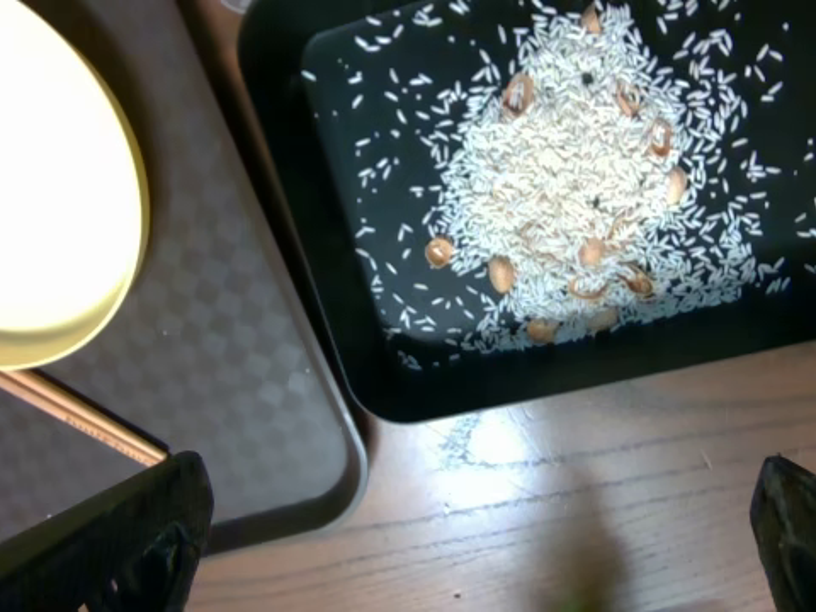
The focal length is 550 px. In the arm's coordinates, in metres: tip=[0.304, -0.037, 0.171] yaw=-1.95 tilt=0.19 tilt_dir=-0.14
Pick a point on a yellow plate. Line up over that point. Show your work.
Yellow plate: at (43, 215)
Spot straight below the gripper: (492, 285)
Offset right in the picture ~ -0.226 m
Offset up in the picture ~ 0.033 m
Picture right, in the arm's axes = (cos(yaw), sin(yaw)) = (cos(-1.95), sin(-1.95)) = (-0.370, -0.929)
Picture up, in the arm's axes = (-sin(yaw), cos(yaw)) = (0.929, -0.370)
Move = offset right * picture right + offset up * picture up = -0.226 * (-0.370, -0.929) + 0.033 * (0.929, -0.370) = (0.114, 0.198) m
New position = tip + move = (0.304, -0.037) + (0.114, 0.198) = (0.418, 0.161) m
Length of the move = sqrt(0.114**2 + 0.198**2) = 0.228 m
Lined up before the move (within 0.02 m)? 0.228 >= 0.02, so no
